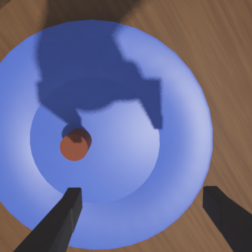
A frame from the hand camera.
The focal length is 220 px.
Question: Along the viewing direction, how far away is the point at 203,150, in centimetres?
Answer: ~24.8 centimetres

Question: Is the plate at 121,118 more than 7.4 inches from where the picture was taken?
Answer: Yep

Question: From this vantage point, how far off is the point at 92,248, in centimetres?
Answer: ~27.2 centimetres

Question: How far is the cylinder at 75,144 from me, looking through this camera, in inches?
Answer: ~8.9 inches

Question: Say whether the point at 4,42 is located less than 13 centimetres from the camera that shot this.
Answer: Nope

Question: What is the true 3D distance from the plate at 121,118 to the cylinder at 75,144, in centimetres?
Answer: ~6.0 centimetres

